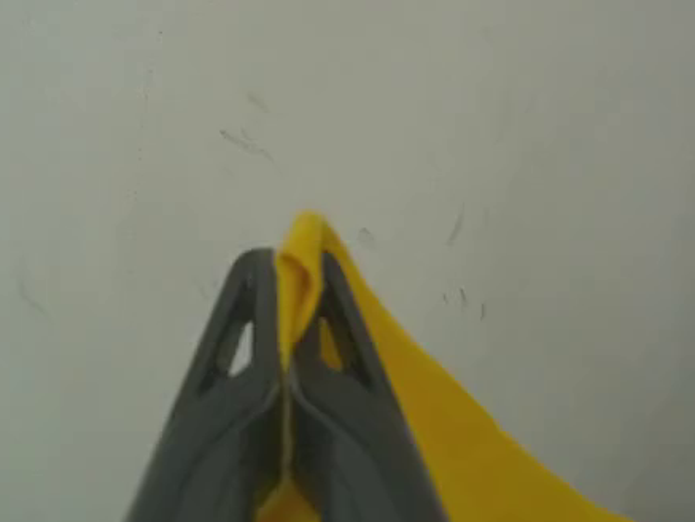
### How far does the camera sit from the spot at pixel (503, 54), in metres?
Close to 0.444 metres.

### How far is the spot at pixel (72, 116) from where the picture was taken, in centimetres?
The camera is 38.7 centimetres from the spot at pixel (72, 116).

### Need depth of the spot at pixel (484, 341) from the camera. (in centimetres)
About 54.4 centimetres.

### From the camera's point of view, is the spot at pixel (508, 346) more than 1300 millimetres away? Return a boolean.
False

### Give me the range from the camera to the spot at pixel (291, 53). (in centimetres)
The camera is 40.5 centimetres from the spot at pixel (291, 53).

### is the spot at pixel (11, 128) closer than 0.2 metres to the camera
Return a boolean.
False

